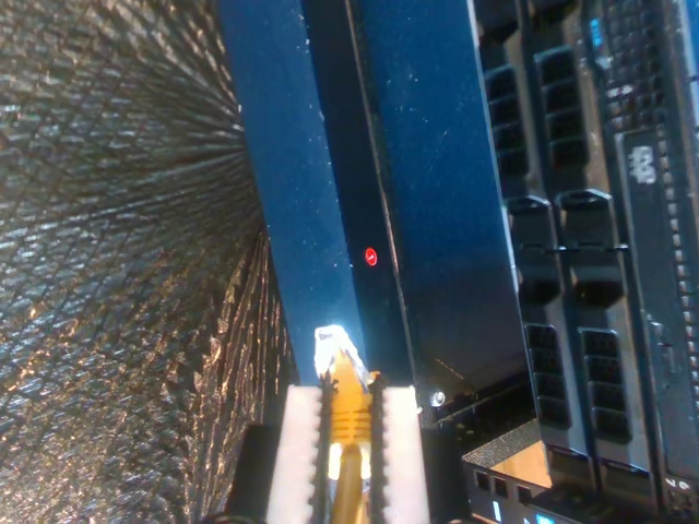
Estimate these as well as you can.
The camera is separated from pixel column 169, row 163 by 31.2 cm.
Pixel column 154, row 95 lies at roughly 30.7 cm from the camera.
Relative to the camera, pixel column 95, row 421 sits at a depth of 28.6 cm.
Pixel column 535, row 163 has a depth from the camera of 27.6 cm.
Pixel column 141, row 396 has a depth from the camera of 29.8 cm.
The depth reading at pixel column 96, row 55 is 29.1 cm.
